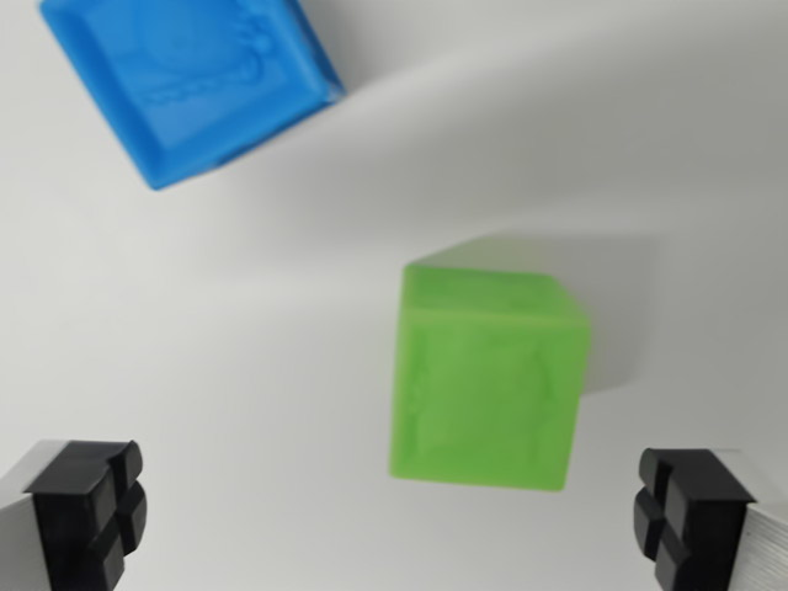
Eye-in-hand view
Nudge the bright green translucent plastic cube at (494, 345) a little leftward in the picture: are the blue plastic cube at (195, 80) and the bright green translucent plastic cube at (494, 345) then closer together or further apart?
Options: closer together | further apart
closer together
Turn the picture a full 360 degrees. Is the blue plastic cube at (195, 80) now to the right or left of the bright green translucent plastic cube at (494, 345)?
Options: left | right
left
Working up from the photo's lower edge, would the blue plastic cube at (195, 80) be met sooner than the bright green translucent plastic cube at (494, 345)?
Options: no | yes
no
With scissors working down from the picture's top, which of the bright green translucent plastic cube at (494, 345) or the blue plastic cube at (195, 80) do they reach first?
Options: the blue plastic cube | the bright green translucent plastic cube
the blue plastic cube
